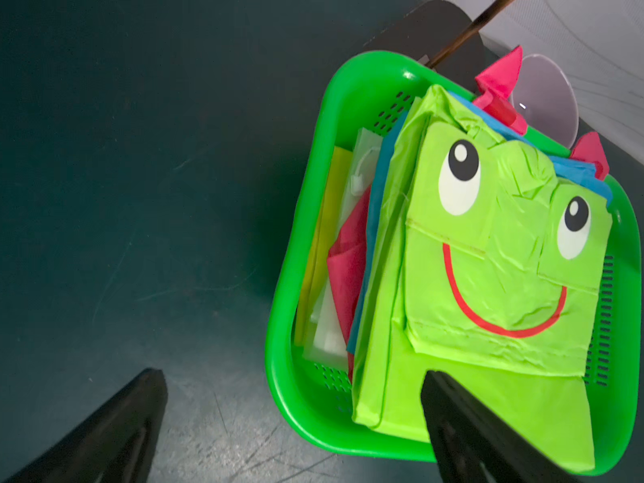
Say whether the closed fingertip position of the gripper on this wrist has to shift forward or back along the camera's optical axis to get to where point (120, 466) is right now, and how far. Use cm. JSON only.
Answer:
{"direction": "back", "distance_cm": 2.1}

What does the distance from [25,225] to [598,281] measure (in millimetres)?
464

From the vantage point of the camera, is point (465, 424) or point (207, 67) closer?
point (465, 424)

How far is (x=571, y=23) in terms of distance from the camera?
36.7 centimetres

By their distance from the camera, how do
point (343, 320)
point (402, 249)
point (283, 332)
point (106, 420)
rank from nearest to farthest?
point (106, 420), point (283, 332), point (402, 249), point (343, 320)

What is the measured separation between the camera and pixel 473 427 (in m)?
0.07

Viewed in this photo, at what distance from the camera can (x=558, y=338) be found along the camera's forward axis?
23.2cm

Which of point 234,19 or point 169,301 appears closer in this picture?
point 169,301

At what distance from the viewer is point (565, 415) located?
9.12 inches

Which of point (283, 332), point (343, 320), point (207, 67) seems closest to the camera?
point (283, 332)

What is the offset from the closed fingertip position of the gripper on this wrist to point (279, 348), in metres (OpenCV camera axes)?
(-0.016, 0.009, 0.060)

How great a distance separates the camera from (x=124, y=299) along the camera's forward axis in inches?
8.13

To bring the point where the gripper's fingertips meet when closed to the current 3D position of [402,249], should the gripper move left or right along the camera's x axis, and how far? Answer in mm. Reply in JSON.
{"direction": "right", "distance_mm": 60}

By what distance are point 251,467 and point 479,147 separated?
0.31 meters

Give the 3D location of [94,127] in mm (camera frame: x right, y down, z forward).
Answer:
(-190, -89, 205)

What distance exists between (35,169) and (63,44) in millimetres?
101

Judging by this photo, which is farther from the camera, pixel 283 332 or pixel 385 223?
pixel 385 223

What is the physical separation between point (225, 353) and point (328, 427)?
0.11 metres

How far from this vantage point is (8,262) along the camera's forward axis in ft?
0.59

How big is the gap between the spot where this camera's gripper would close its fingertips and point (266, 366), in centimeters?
6.7

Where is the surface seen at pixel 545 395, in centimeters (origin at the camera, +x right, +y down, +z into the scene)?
(17.0, 11.1, 22.7)

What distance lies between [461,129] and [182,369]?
0.28 m

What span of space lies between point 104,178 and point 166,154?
0.170 feet

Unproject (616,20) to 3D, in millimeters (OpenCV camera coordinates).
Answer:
(351, -249, 357)

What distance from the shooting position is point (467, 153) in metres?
0.20

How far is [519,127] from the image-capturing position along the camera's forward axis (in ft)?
0.74

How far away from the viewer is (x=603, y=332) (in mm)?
292
